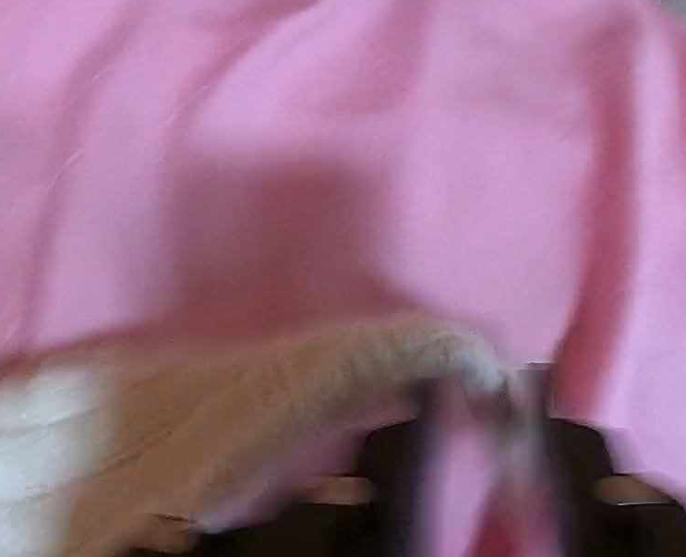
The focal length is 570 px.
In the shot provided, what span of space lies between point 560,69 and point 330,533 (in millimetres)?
243

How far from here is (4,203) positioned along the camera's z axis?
0.494 ft

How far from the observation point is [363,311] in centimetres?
17.0

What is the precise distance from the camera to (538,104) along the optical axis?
23.0cm

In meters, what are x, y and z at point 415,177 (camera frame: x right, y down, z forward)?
(0.025, -0.035, 0.197)

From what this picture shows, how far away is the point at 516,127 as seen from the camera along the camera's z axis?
0.221m

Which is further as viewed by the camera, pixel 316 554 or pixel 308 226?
pixel 308 226

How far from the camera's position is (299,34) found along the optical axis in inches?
8.22

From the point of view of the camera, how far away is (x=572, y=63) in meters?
0.250

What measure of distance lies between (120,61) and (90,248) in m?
0.070

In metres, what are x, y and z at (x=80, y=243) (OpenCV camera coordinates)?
(-0.079, -0.009, 0.156)

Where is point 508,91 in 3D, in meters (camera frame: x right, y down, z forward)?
(0.070, -0.082, 0.229)

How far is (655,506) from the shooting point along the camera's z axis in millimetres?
69

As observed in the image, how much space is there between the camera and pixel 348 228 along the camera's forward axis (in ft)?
0.596

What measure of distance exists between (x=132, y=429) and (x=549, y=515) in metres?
0.100

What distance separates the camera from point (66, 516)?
0.122 meters

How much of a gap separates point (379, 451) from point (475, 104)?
0.169m

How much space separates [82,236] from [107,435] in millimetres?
59

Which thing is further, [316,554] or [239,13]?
[239,13]

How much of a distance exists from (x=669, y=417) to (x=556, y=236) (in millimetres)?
80
